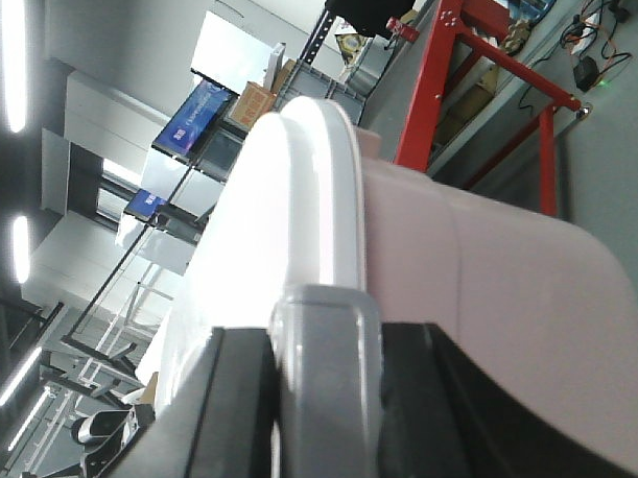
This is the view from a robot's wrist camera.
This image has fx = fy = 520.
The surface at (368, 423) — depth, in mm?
approx. 91 millimetres
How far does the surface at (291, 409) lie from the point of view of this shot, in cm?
approx. 9.3 centimetres
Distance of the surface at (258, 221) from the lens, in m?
approx. 0.201 metres
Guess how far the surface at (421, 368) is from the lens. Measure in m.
approx. 0.092 metres
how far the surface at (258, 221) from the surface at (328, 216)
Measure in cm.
approx. 5.7 centimetres
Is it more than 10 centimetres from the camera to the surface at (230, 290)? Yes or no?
yes
